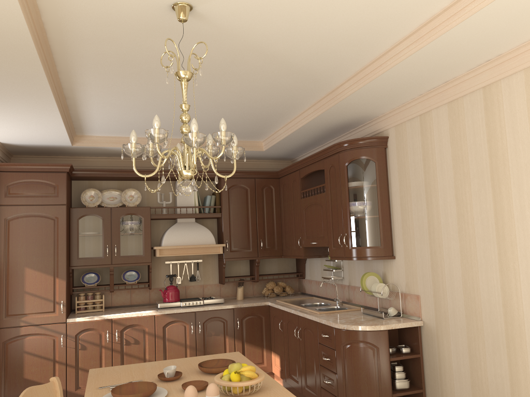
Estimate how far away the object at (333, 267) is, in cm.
467.2
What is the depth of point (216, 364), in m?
2.486
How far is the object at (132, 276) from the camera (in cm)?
497.8
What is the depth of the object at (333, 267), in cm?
467.0
